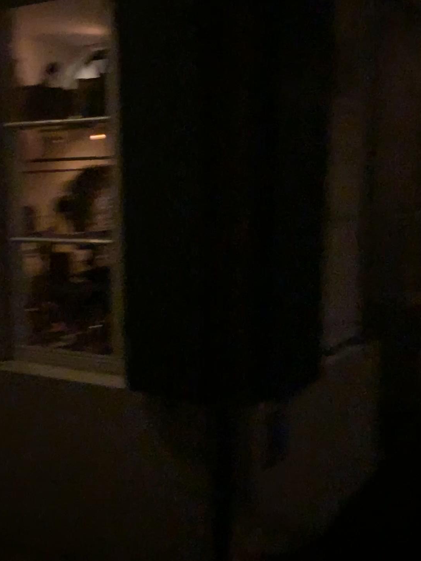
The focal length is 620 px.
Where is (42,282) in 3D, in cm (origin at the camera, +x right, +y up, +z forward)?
(-77, -1, 285)

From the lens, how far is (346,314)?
10.1 feet

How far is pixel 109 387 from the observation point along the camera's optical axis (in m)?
2.41

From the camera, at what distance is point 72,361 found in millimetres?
2589

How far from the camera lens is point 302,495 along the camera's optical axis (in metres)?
2.52

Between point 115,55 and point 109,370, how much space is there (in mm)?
1196

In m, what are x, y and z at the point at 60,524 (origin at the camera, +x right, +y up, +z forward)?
(-0.63, -1.02, 2.60)

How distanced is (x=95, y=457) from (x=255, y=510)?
0.68 m

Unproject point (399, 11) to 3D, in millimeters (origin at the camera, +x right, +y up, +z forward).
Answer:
(997, 1428, 3312)

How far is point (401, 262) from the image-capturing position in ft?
12.6

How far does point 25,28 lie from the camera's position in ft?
13.4

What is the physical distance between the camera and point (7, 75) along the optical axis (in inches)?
99.7

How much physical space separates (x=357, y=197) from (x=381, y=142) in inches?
24.8

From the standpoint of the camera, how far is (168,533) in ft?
7.82

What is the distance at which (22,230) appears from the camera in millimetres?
2692
